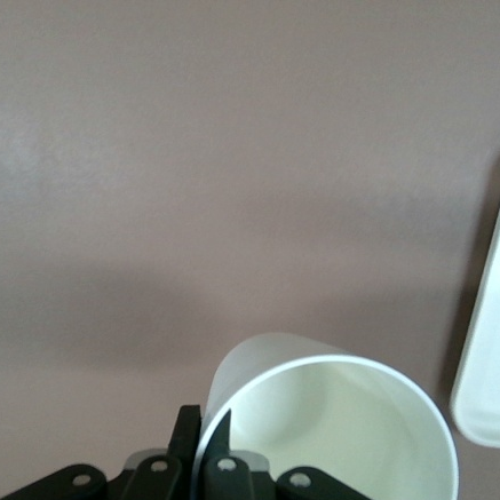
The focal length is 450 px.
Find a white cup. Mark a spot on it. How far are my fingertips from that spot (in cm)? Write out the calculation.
Where the fingertips would meet: pixel (203, 447), depth ~ 16.4 cm
White cup: pixel (315, 405), depth ~ 20.0 cm
Forward = object depth - fingertip depth = 20.0 - 16.4 = 3.6 cm
Right of the fingertips ~ 4.8 cm
Down from the fingertips ~ -0.5 cm
Total distance = sqrt(forward**2 + right**2 + down**2) = sqrt(3.6**2 + 4.8**2 + (-0.5)**2) = 6.0 cm
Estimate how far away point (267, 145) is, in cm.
28.9
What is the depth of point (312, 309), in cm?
31.1
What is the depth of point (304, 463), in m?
0.195
